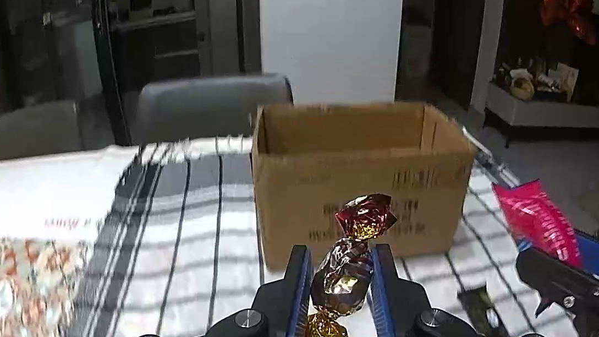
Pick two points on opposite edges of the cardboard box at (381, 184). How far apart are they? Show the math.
True span ~ 22.4 cm
Edge pixels: (254, 187), (467, 183)
Span in the image = sqrt((467 - 254)**2 + (187 - 183)**2) = 213 px
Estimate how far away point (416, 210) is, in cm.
36.2
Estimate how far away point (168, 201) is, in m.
0.489
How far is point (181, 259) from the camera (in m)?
0.389
